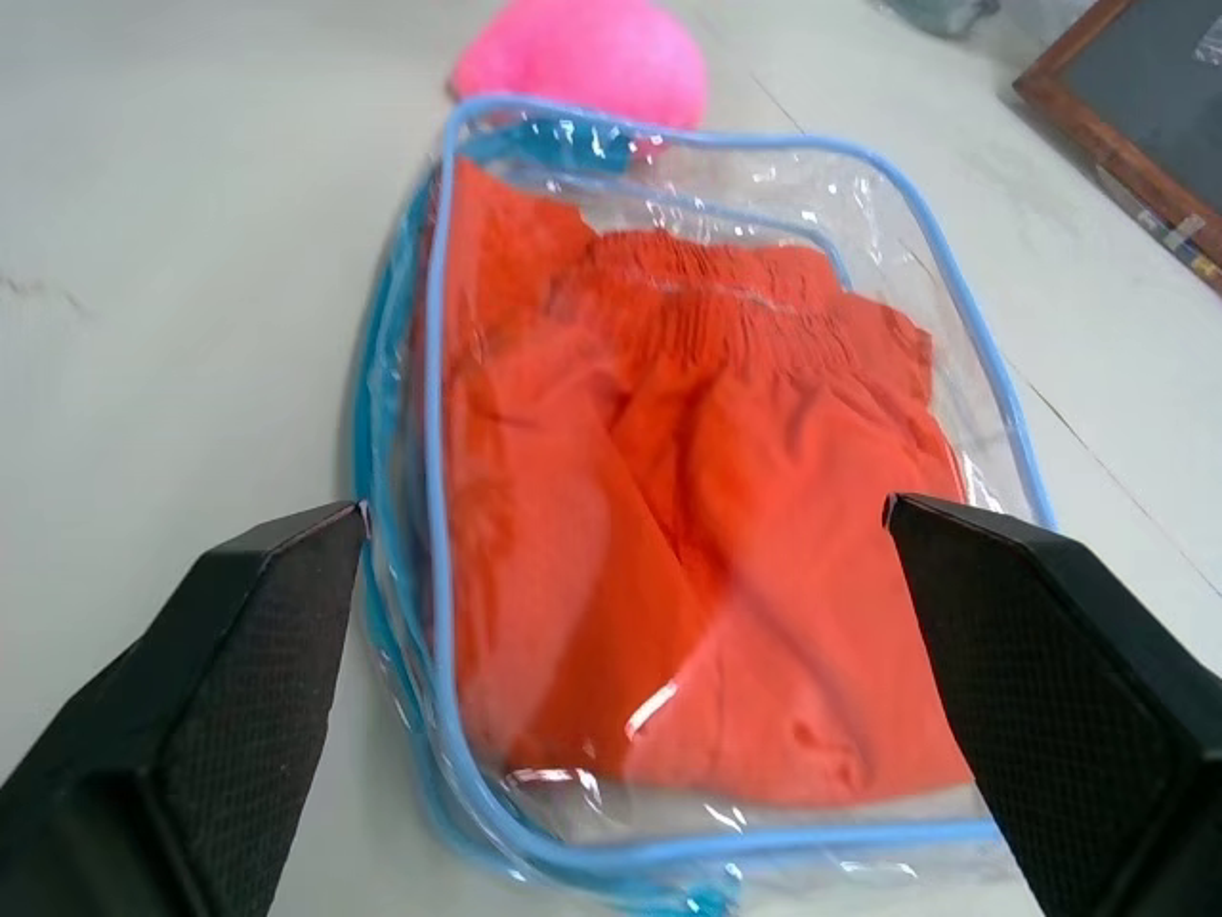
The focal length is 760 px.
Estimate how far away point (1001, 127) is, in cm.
53.2
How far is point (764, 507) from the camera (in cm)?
19.0
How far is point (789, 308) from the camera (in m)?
0.246
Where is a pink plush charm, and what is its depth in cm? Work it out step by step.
Location: (621, 58)
Opposite edges: (478, 38), (703, 69)
Size in the image = √((703 − 478)² + (69 − 38)²) = 227 px
Real size ≈ 9.4 cm
Depth = focal length × real size ÷ size in the image = 760 × 9.4 ÷ 227 = 31.5 cm
